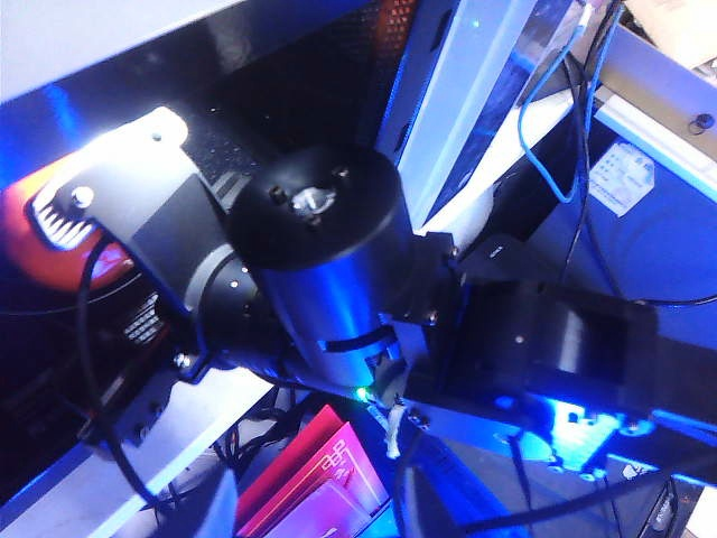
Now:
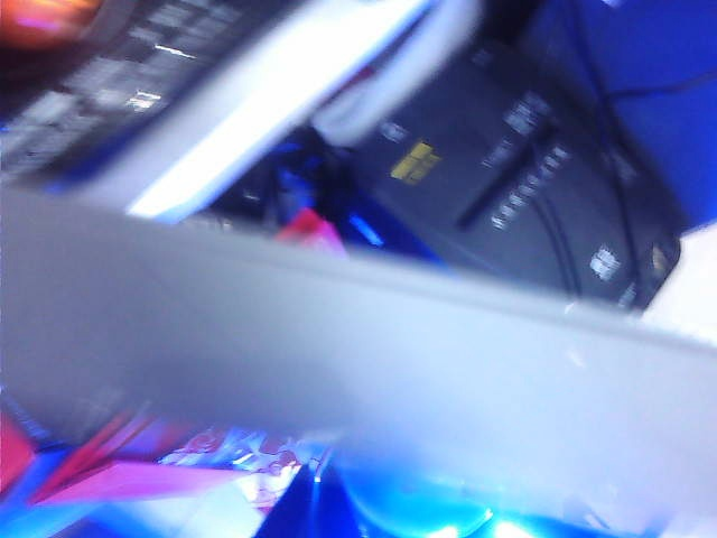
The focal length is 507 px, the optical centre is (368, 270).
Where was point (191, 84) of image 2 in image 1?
hidden
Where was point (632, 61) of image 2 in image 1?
[645, 267]
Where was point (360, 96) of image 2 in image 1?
hidden
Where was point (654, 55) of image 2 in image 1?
[668, 265]
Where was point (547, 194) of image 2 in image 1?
hidden
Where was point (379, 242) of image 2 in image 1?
hidden
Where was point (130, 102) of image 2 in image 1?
hidden
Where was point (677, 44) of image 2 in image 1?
[690, 257]
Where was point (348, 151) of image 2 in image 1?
hidden
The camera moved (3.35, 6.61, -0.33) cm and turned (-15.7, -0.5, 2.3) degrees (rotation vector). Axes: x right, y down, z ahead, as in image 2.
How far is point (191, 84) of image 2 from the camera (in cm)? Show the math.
Match in image 1: hidden, so can't triangulate
Depth ≈ 33.1 cm
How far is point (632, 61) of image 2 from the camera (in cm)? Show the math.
Match in image 1: (645, 267)
Lens distortion: small
With the camera's turn undone = (645, 267) rotated by (15.7, 0.5, -2.3) degrees = (660, 112)
Parallax in y = 112 - 61 = 51 px
Pixels from centre = 112 - 270 = -158 px
Depth = (focal length * move down - pixels from centre * move ahead) / parallax = (507 * 6.61 - (-158) * (-0.33)) / 51 = (3351.27 - 52.14) / 51 = 3299.13 / 51 = 64.7 cm
